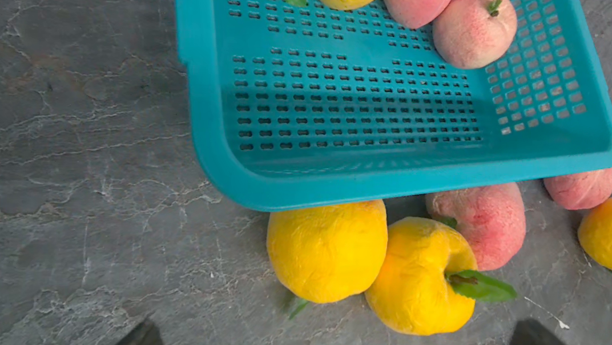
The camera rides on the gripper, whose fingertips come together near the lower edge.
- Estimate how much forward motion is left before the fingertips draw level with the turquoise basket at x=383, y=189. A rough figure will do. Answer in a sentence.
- Counting only the direction the gripper points, the turquoise basket at x=383, y=189 is ahead of the jaw tips by 4 inches.
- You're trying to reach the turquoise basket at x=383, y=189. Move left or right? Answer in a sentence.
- To line up with the turquoise basket at x=383, y=189, the gripper must shift right.
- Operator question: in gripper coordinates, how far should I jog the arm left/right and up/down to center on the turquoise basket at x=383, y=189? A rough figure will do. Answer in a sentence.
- To line the gripper up with the turquoise basket at x=383, y=189 in its own frame, it should move 1 inch to the right and 1 inch down.
